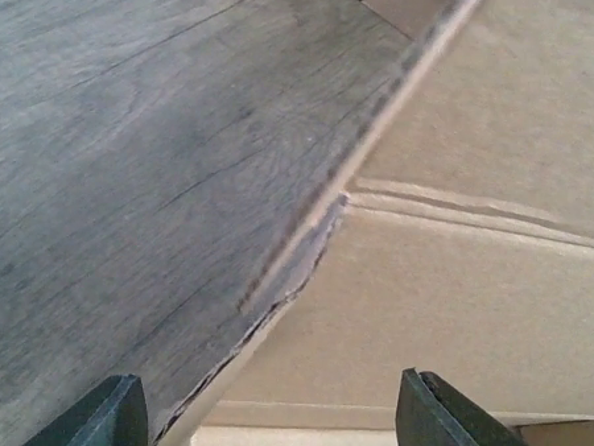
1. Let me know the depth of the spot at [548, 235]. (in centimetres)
The range from the camera to the spot at [548, 235] is 11.2 cm.
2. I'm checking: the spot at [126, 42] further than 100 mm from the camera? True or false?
True.
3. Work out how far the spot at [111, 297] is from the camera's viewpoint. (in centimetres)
The estimated depth of the spot at [111, 297] from the camera is 22.6 cm.
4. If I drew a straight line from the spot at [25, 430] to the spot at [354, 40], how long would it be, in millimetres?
The distance from the spot at [25, 430] to the spot at [354, 40] is 360 mm.
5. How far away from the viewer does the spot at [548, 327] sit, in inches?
Looking through the camera, the spot at [548, 327] is about 5.9 in away.
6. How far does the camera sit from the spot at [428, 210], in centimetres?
Seen from the camera, the spot at [428, 210] lies at a depth of 9.9 cm.
